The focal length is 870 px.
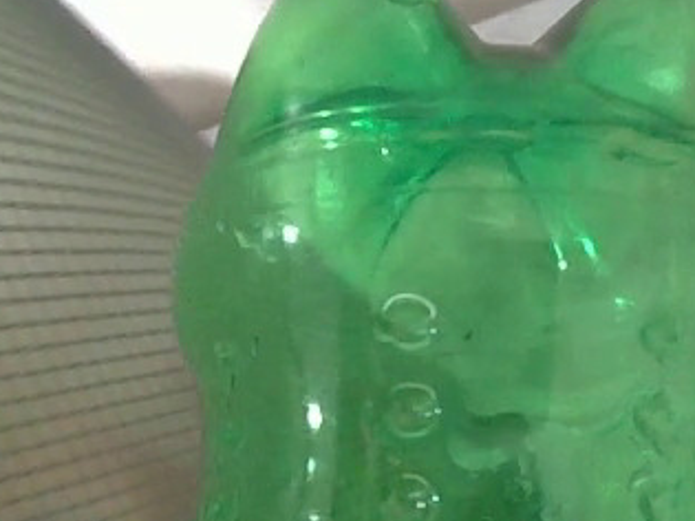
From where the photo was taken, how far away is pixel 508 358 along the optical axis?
6.9 cm

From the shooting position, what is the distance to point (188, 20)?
1.629 feet

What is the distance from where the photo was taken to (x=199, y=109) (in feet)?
1.816

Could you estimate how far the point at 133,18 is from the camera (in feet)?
1.650

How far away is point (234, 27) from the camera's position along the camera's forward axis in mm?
494

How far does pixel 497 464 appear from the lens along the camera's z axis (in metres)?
0.066
